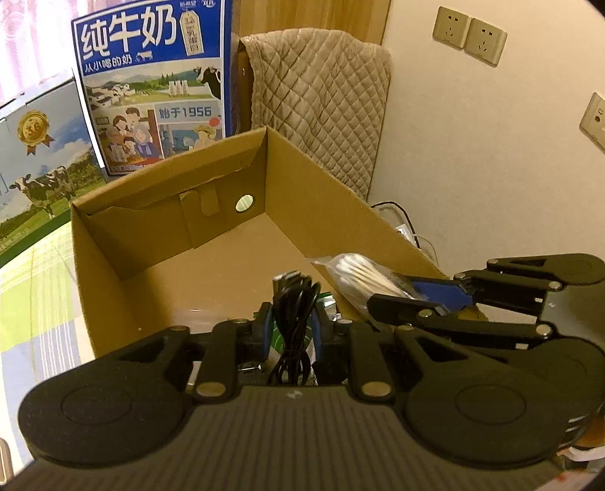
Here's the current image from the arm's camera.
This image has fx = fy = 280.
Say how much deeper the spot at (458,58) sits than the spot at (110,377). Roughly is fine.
39 cm

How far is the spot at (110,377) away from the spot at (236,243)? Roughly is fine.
29 cm

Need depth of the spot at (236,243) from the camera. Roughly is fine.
34 cm

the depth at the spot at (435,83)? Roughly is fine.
53 cm

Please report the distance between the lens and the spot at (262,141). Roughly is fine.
28 cm

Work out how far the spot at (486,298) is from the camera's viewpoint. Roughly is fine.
14 cm

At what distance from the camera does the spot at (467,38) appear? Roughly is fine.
40 cm

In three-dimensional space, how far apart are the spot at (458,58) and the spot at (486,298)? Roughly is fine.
59 cm

